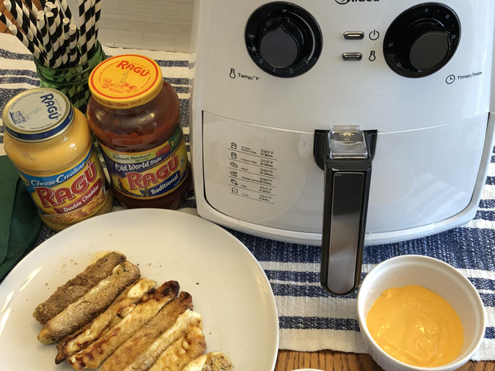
longest extent of the ragu pasta sauce jar at 139,131 (centimeters):
14.6
the yellow jar lid at 125,81 camera range (centimeters):
67.7
width of the yellow jar lid at 125,81 (centimeters):
6.6
